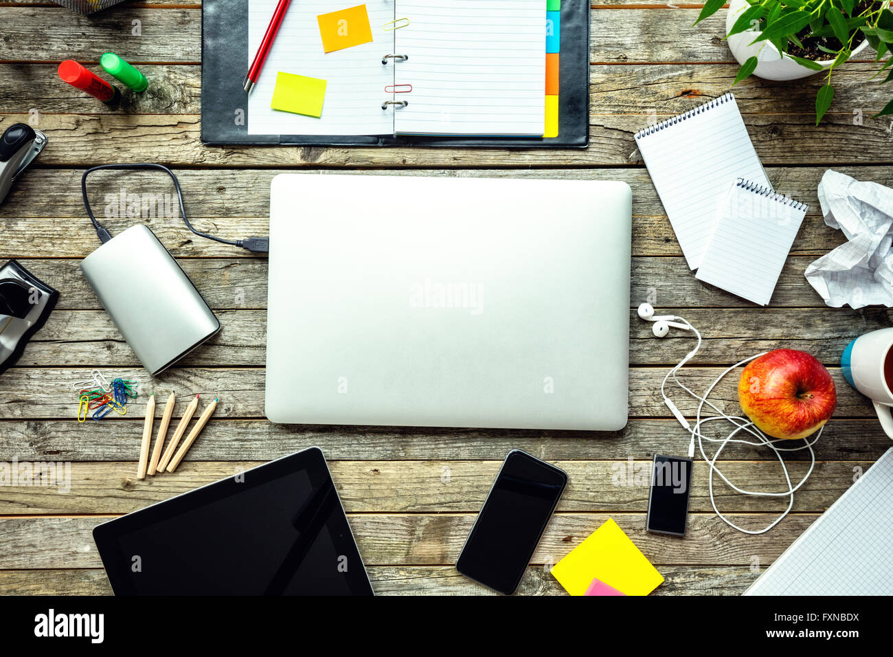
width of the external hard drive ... 8 centimeters
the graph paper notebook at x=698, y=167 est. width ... 12 centimeters
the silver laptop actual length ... 32 centimeters
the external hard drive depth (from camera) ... 65 centimeters
